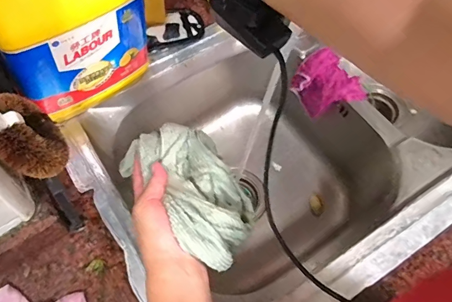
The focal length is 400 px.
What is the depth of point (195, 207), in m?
0.391
